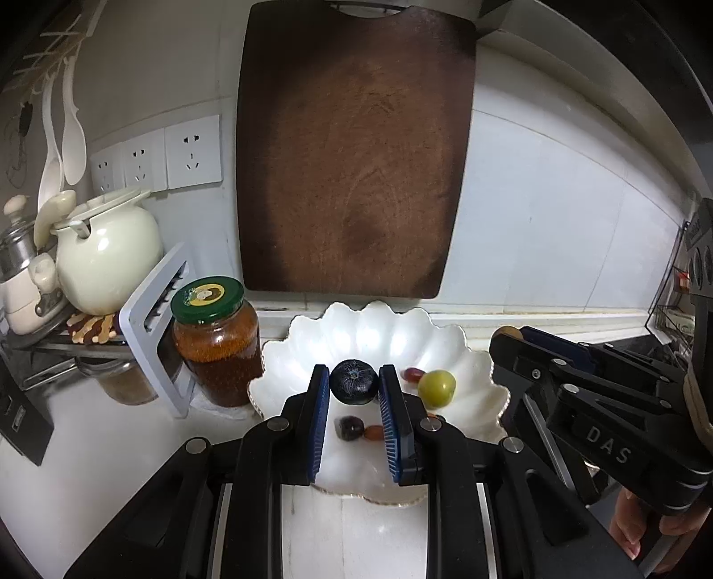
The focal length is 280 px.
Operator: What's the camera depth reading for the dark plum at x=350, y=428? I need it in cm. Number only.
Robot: 26
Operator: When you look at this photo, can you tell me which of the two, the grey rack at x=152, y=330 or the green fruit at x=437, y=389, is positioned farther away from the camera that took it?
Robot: green fruit
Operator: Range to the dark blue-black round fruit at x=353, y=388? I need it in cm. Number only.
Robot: 11
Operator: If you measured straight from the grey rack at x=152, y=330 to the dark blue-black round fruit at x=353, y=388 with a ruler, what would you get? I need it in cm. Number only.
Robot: 23
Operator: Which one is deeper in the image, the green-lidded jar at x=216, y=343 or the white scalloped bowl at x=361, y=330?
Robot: white scalloped bowl
